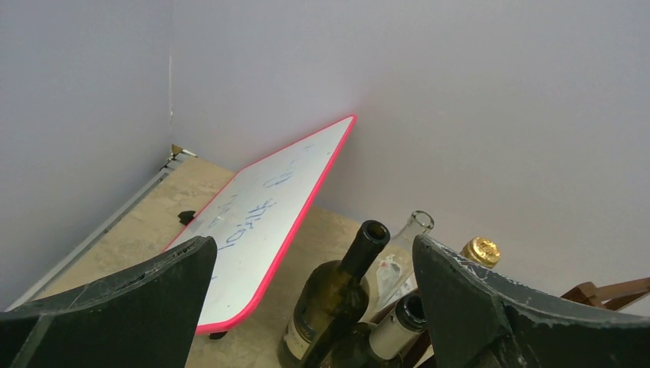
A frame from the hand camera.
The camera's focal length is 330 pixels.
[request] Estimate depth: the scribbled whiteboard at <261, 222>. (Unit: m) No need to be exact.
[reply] 0.38
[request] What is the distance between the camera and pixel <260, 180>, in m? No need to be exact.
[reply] 0.54
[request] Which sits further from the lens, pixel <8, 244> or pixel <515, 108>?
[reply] pixel <515, 108>
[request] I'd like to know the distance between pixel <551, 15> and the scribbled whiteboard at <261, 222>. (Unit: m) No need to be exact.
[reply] 0.46
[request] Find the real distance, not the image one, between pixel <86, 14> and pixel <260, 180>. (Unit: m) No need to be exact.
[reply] 0.31
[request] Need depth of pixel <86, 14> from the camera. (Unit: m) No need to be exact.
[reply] 0.40
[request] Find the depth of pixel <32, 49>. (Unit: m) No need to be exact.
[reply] 0.36
